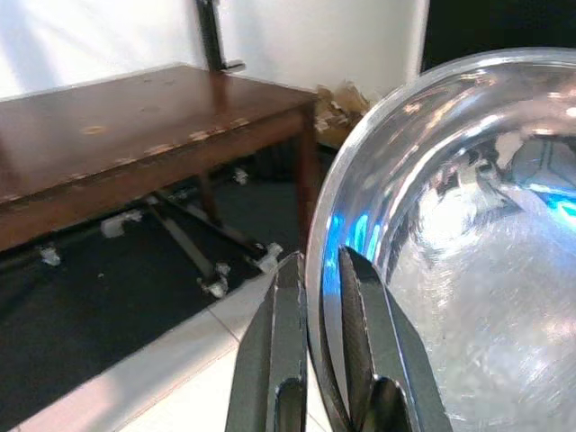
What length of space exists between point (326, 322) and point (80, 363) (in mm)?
1098

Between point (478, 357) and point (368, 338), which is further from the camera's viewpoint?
point (478, 357)

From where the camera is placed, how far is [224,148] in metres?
0.690

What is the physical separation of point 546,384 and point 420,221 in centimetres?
6.3

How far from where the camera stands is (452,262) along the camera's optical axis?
0.444 feet

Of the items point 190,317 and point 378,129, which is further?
point 190,317

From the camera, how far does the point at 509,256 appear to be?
134 millimetres

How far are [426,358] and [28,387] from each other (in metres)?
1.156

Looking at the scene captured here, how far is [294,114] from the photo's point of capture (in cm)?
79.1

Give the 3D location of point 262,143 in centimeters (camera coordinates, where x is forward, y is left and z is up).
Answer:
(76.0, 5.9, 14.1)

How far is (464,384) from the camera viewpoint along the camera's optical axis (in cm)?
11.5

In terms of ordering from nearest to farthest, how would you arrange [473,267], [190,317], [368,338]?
[368,338] < [473,267] < [190,317]

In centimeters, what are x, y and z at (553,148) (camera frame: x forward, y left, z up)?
(14.2, -10.1, 2.4)

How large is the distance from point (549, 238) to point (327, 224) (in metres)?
0.092

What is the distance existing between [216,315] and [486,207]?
1.048 m

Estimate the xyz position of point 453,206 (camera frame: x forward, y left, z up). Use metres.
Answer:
(0.141, -0.062, 0.002)

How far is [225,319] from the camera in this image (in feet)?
3.558

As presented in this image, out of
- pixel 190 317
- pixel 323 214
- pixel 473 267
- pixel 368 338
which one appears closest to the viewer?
pixel 368 338

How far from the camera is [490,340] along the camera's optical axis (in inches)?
4.83

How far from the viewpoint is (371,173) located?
121mm

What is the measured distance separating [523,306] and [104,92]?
103.5 centimetres

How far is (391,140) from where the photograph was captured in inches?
4.83

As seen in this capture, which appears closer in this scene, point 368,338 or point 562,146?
point 368,338
